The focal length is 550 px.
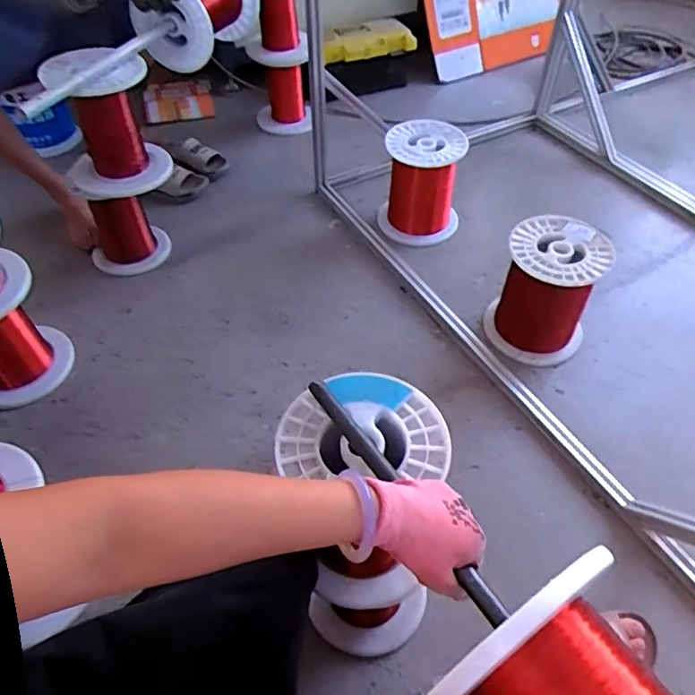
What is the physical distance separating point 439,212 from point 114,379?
33.64 inches

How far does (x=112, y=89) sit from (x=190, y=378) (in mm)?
608

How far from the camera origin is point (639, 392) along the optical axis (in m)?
1.127

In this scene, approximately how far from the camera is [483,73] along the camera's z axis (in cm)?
201.6

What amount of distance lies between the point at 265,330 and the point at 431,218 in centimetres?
51.6

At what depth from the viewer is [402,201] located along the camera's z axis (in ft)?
4.572

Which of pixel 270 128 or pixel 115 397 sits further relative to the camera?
pixel 270 128

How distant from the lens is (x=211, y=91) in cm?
192.8

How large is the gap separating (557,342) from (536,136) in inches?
35.25

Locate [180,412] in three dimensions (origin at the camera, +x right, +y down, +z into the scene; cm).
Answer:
(-33.8, 13.1, 111.0)

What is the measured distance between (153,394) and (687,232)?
138.4 centimetres

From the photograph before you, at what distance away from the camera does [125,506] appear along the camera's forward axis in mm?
339

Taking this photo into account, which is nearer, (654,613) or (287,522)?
(287,522)

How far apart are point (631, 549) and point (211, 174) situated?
1.375 metres

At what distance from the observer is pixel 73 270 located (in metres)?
1.379

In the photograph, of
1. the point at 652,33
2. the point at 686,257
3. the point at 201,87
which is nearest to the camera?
the point at 686,257

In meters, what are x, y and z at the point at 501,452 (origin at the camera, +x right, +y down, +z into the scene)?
(0.283, 0.193, 1.005)

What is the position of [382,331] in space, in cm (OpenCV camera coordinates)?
(7.9, -3.5, 122.8)

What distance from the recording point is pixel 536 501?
3.145 feet

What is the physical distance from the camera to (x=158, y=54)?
4.093 feet

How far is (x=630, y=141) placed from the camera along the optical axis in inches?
65.52

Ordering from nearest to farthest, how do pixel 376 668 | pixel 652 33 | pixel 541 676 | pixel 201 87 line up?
1. pixel 541 676
2. pixel 376 668
3. pixel 201 87
4. pixel 652 33

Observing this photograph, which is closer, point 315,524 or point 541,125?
point 315,524
